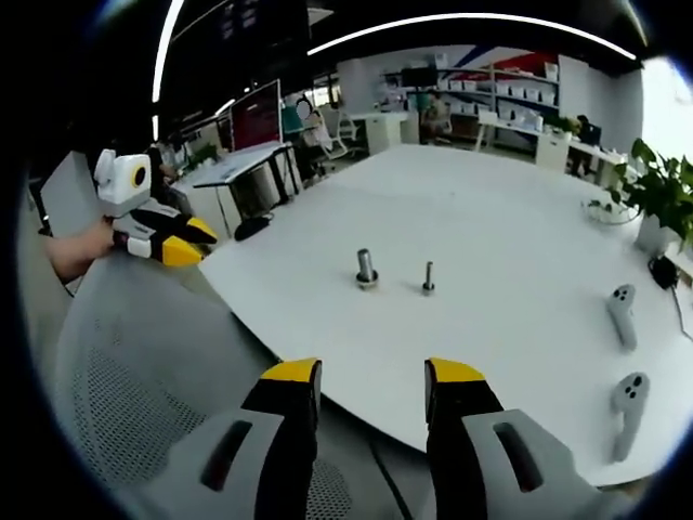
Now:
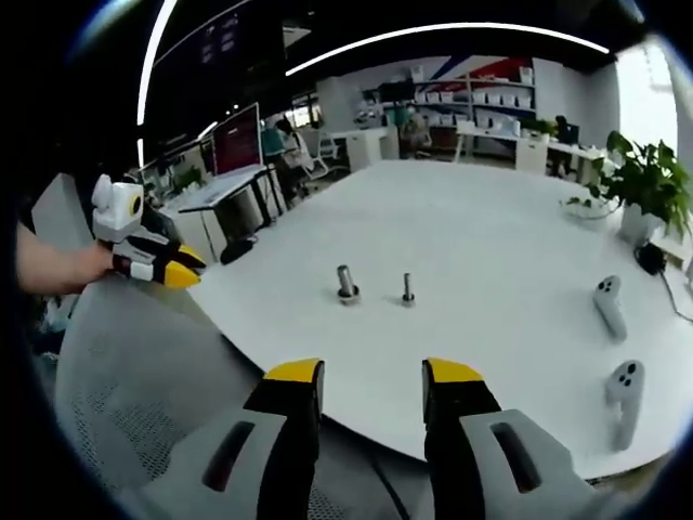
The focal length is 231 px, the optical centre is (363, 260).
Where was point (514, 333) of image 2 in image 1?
[529, 332]
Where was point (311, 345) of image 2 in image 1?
[324, 329]
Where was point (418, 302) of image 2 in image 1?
[437, 292]
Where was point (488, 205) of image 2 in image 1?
[510, 199]
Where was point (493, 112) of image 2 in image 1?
[516, 104]
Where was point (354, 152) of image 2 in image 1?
[373, 134]
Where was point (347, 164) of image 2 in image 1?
[365, 145]
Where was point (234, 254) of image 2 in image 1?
[248, 230]
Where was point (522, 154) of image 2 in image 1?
[543, 150]
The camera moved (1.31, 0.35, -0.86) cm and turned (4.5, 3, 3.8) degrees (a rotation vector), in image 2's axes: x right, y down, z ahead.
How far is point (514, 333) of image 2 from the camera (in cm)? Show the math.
Same point in image 1: (529, 332)
Lens distortion: too large to triangulate
Depth ≈ 26.9 cm
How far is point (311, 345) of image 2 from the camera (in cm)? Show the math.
Same point in image 1: (324, 329)
Lens distortion: small
Corrected for the turn = (324, 329) rotated by (-4.5, -3, -3.8) degrees = (316, 353)
Disparity in y = 353 - 345 = 8 px, too small to triangulate
Depth ≈ 32.3 cm
